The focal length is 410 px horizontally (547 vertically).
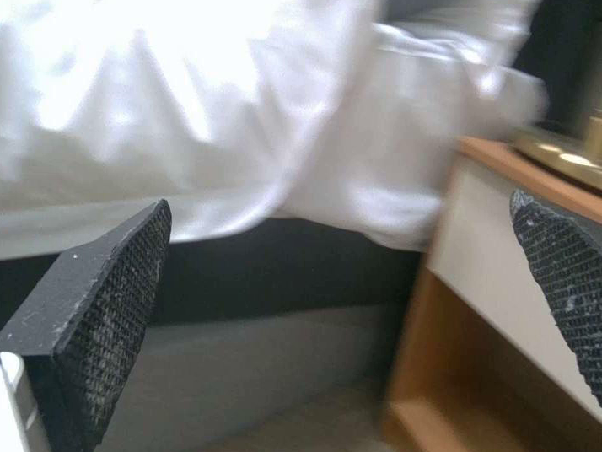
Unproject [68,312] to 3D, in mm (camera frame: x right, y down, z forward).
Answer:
(-44, 12, 78)

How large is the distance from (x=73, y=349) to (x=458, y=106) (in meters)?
0.68

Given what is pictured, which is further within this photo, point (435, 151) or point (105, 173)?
point (435, 151)

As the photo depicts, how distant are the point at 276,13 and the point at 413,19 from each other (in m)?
0.33

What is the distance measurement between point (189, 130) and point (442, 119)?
42.1 centimetres

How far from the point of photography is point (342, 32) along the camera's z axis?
0.46 metres

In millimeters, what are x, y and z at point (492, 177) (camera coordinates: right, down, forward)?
(283, -54, 592)

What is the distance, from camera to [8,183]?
14.81 inches

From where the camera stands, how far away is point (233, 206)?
18.88 inches

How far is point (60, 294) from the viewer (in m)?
0.08

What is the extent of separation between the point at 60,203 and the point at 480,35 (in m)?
0.65

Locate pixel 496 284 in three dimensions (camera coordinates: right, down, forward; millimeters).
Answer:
(286, 64, 593)

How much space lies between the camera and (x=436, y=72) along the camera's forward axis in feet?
2.01

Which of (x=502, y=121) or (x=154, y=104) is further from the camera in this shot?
(x=502, y=121)

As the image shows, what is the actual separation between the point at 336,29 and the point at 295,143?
110 millimetres

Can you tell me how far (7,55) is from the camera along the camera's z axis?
0.34 meters

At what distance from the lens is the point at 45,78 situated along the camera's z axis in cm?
35.7

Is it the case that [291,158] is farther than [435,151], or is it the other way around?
[435,151]

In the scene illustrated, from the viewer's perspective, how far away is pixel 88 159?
1.296ft

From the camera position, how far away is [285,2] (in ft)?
1.43

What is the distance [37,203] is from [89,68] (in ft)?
0.37
